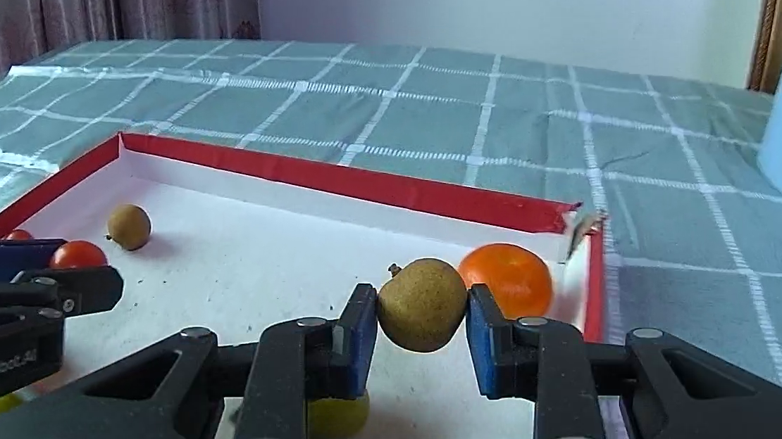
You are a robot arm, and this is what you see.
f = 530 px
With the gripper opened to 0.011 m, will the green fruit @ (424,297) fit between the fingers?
No.
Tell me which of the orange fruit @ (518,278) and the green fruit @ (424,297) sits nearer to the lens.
The green fruit.
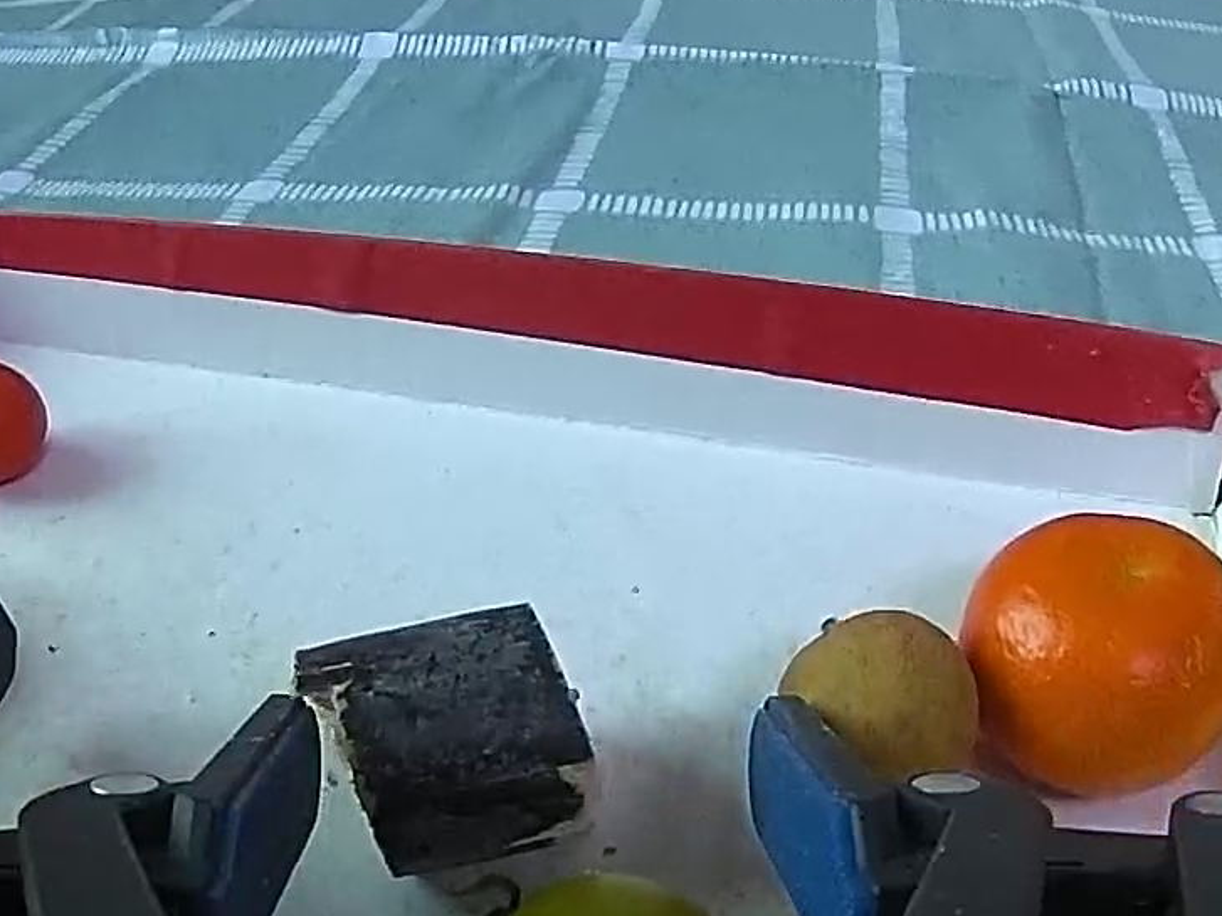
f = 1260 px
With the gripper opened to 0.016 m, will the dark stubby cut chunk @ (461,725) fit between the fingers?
No.
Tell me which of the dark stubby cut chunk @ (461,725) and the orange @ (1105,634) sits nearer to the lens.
The dark stubby cut chunk.
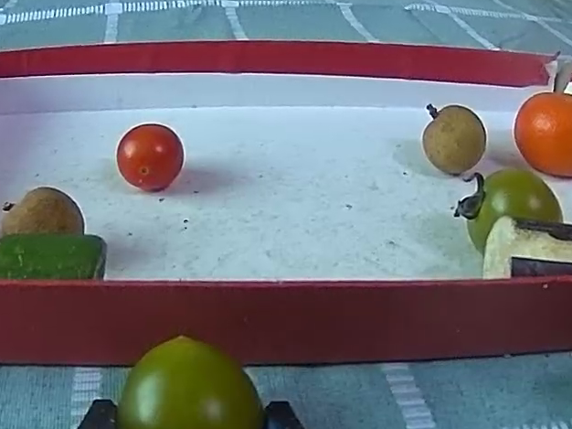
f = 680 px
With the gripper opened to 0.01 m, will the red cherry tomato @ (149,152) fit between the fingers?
No.
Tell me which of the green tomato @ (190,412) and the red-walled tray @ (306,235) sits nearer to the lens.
The green tomato.
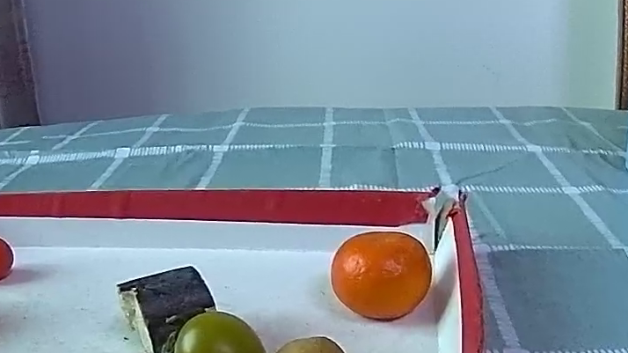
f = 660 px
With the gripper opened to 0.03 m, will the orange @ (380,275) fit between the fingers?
No.
